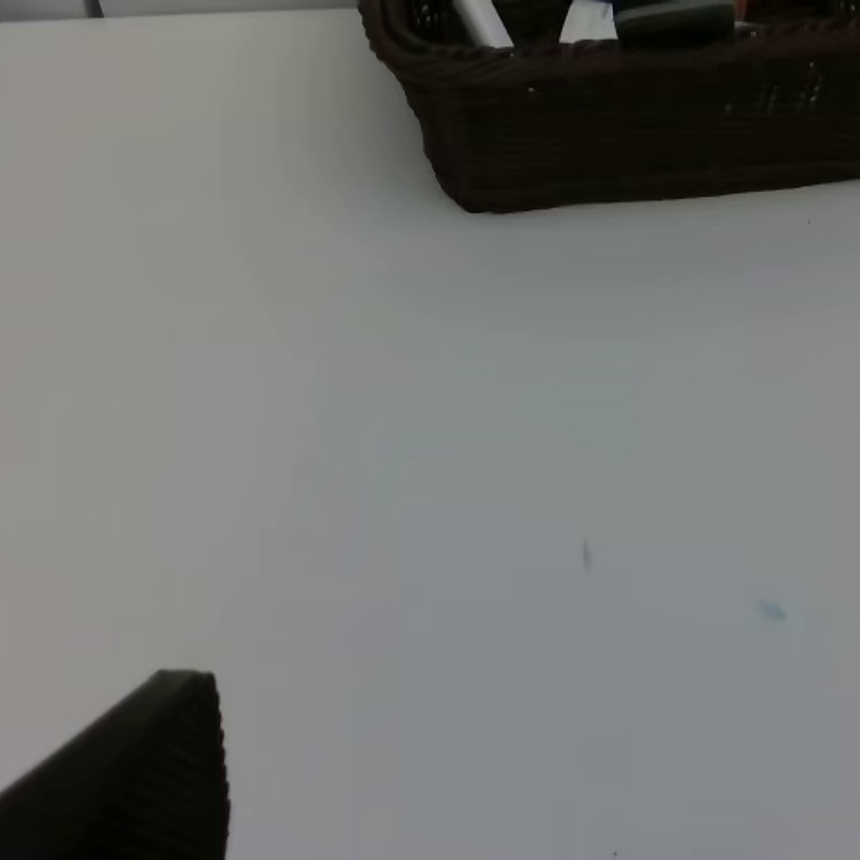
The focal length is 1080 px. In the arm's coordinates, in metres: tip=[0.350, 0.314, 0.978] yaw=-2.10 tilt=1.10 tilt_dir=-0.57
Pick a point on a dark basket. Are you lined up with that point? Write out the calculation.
Dark basket: at (662, 126)
Where the gripper would land if it went straight down: below the image
Offset right in the image ~ 0.060 m
Offset up in the image ~ 0.300 m
Image right, in the arm's axes = (cos(yaw), sin(yaw)) = (cos(-2.10), sin(-2.10)) = (-0.505, -0.863)
Image up, in the arm's axes = (-sin(yaw), cos(yaw)) = (0.863, -0.505)
Move = offset right * image right + offset up * image up = 0.060 * (-0.505, -0.863) + 0.300 * (0.863, -0.505) = (0.229, -0.203) m
New position = tip + move = (0.350, 0.314) + (0.229, -0.203) = (0.579, 0.111) m
Distance to move = sqrt(0.229**2 + (-0.203)**2) = 0.306 m
Lined up (within 0.02 m)? 0.306 >= 0.02, so no
